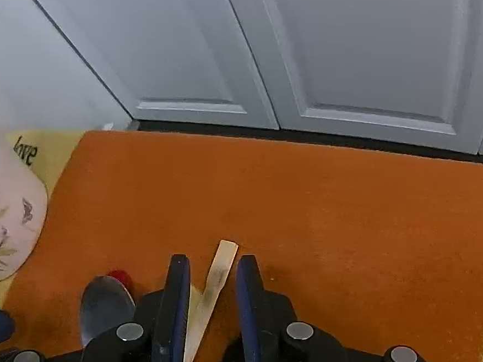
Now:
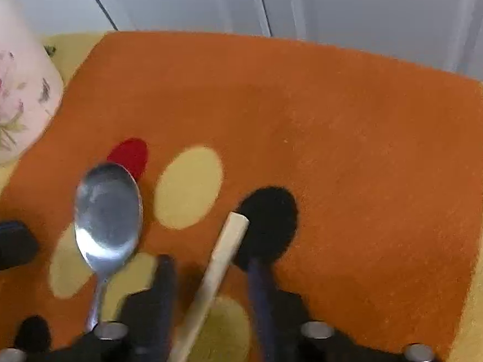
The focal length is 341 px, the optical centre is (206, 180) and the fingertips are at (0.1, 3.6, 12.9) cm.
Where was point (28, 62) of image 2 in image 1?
[5, 188]
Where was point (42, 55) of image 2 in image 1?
[19, 170]
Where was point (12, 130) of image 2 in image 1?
[1, 255]
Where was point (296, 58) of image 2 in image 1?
[280, 159]
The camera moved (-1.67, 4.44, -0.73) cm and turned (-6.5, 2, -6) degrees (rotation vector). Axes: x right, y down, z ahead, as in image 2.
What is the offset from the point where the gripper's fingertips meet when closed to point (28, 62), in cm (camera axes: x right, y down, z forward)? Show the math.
In image 1: (5, 188)
Lens distortion: too large to triangulate
Depth ≈ 18.4 cm
Right of the camera ≈ -11.2 cm
Down from the camera ≈ -7.4 cm
Offset = (right, down, depth) - fingertips = (-11.2, -7.4, 18.4) - (0.1, 3.6, 12.9) = (-11.3, -11.0, 5.5) cm
If I closed now, would that point be between the fingertips? no
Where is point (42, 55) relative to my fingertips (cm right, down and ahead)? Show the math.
In image 1: (19, 170)
Lens distortion: too large to triangulate
Depth ≈ 20.0 cm
Right of the camera ≈ -11.2 cm
Down from the camera ≈ -8.4 cm
Offset = (right, down, depth) - fingertips = (-11.2, -8.4, 20.0) - (0.1, 3.6, 12.9) = (-11.3, -12.0, 7.1) cm
If I closed now, would that point be between the fingertips? no
